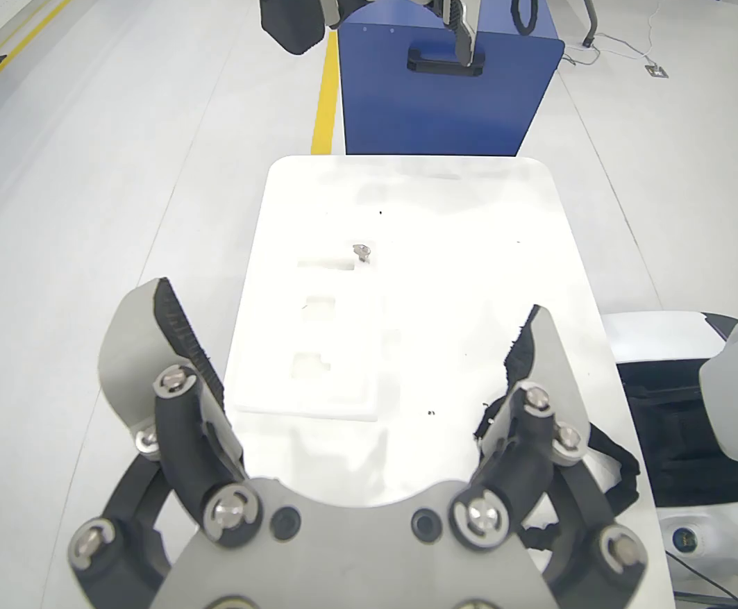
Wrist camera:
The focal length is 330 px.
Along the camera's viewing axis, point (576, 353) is 520 mm out.
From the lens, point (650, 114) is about 1737 mm away.
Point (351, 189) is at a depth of 671 mm.
